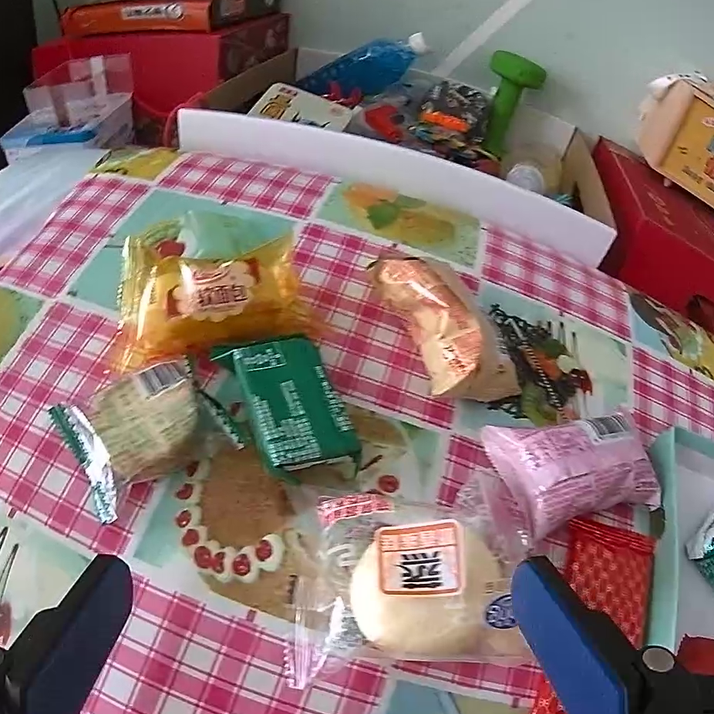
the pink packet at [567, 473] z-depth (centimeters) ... 19.7
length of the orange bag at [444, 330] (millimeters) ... 90
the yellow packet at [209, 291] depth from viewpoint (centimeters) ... 21.5
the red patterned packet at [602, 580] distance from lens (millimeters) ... 191
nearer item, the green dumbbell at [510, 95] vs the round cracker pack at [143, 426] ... round cracker pack
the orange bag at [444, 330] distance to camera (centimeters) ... 22.4
